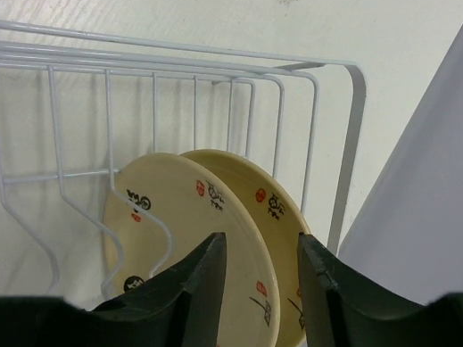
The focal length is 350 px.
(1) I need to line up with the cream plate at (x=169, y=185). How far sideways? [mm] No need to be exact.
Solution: Around 55 mm left.
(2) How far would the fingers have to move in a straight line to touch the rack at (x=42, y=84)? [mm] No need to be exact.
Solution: approx 165 mm
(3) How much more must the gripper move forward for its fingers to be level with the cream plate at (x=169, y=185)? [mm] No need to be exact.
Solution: 59 mm or so.
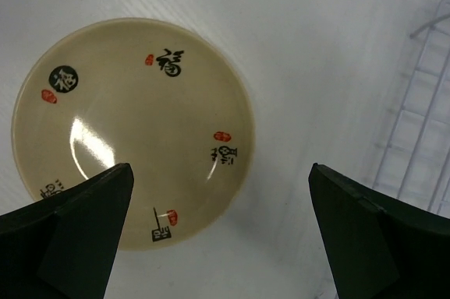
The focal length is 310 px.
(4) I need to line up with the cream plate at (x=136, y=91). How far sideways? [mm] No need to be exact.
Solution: Around 56 mm left.
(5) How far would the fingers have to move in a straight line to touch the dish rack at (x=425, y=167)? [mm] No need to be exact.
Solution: approx 202 mm
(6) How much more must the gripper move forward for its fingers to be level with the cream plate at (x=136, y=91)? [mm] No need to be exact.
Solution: 70 mm or so.
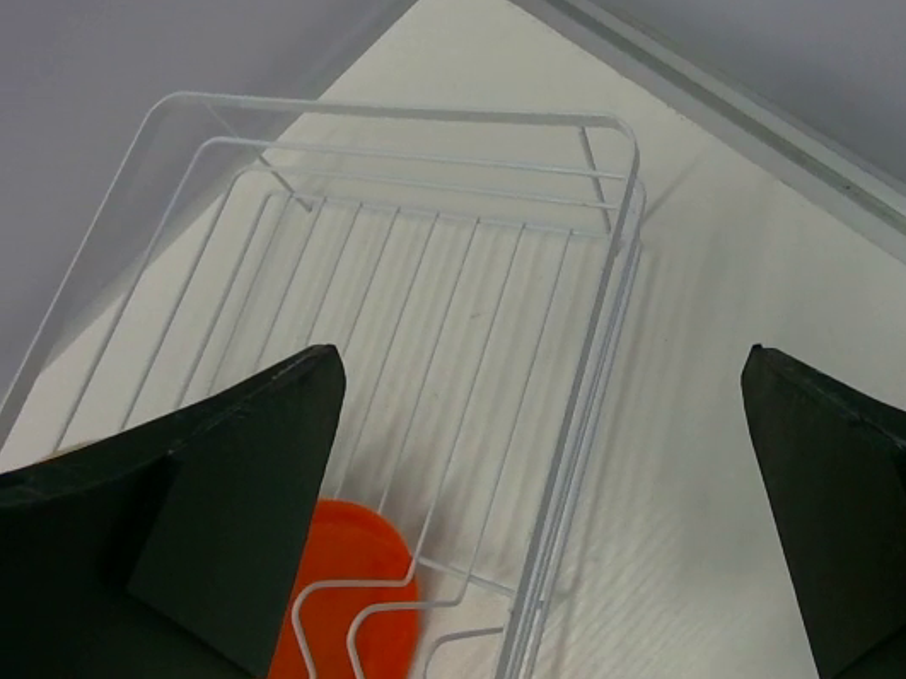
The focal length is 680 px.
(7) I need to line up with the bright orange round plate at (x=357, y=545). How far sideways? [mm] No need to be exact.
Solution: Around 96 mm left.
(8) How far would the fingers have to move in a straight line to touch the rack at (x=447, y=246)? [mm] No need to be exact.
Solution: approx 292 mm
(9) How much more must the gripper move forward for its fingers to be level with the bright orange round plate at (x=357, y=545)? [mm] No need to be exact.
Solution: 40 mm or so.
